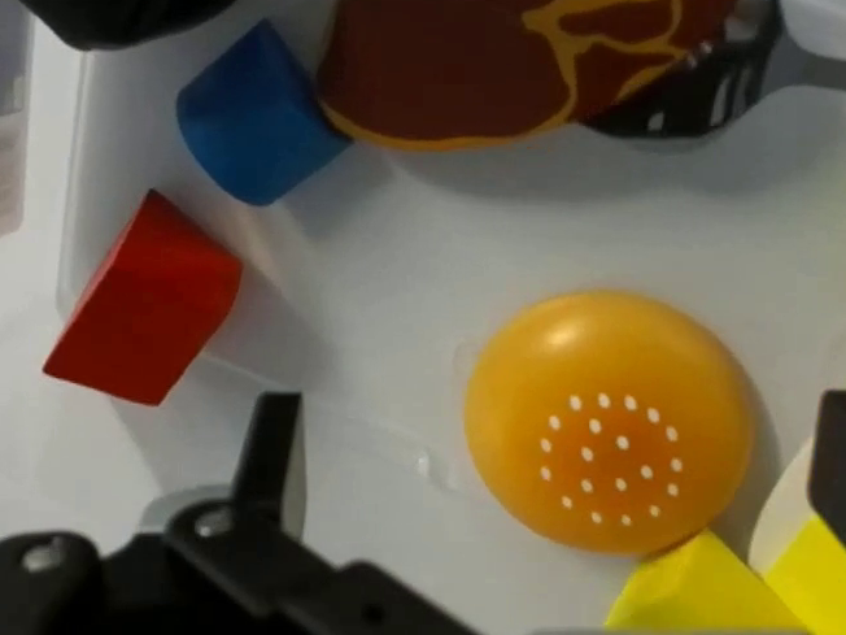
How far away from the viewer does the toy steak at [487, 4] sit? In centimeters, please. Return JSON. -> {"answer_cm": 18.8}
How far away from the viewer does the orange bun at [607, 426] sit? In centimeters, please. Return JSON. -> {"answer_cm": 22.6}
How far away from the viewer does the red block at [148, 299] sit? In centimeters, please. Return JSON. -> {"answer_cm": 23.1}
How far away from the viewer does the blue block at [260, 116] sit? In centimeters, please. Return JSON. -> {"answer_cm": 21.9}
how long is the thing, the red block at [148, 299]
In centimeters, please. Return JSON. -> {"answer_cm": 4.9}
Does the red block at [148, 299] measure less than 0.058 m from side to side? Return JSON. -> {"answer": true}
